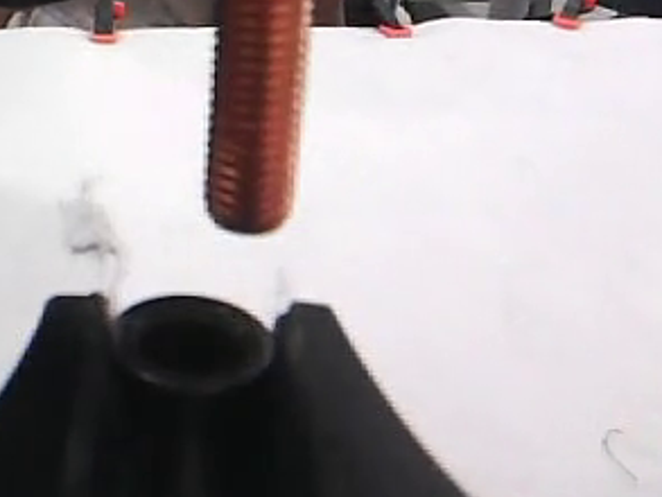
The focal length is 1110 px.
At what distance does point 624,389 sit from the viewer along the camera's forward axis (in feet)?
1.433

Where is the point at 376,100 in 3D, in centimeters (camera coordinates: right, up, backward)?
(2.6, 8.5, -63.6)

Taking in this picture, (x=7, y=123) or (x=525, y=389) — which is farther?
(x=7, y=123)

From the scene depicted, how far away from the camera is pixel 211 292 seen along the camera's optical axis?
0.457 m

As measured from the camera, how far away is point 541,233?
0.527 metres

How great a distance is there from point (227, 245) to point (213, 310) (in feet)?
1.202

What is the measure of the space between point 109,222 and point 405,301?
136mm

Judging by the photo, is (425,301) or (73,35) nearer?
(425,301)

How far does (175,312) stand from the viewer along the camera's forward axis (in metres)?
0.124

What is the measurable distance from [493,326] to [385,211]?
0.303 ft

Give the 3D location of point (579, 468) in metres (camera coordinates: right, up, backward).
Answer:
(0.081, -0.072, -0.398)

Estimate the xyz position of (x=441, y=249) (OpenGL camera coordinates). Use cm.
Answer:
(4.9, 0.0, -50.6)

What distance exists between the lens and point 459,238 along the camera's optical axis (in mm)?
515

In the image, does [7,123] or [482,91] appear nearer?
[7,123]

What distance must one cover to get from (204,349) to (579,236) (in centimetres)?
42.8

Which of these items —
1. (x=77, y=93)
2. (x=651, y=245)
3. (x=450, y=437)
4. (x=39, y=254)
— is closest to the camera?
(x=450, y=437)

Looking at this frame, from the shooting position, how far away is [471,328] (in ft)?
1.500

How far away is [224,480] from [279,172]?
36mm

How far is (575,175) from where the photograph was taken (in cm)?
58.2

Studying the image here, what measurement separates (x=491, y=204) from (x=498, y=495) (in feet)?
0.639

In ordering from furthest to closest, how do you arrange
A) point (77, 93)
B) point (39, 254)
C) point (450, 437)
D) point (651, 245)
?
point (77, 93), point (651, 245), point (39, 254), point (450, 437)

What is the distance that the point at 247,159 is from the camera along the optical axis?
10.3 centimetres

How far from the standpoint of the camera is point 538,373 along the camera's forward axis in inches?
17.26
